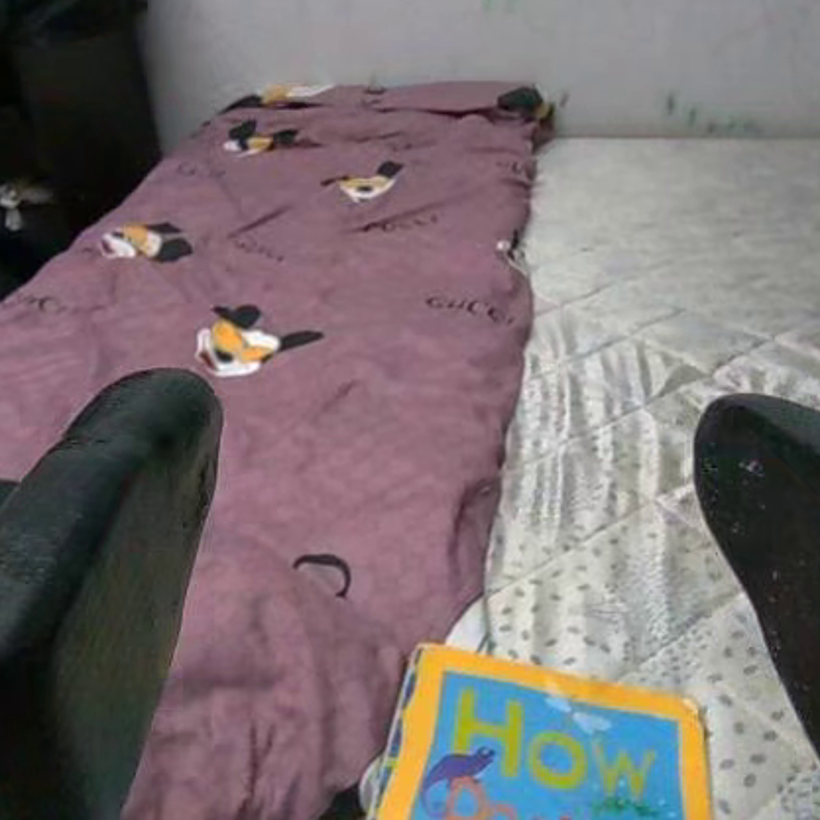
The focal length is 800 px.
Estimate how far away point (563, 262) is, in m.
0.99
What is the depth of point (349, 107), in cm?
140.0
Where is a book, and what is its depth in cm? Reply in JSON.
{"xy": [549, 769], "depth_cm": 42.2}
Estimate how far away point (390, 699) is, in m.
0.45
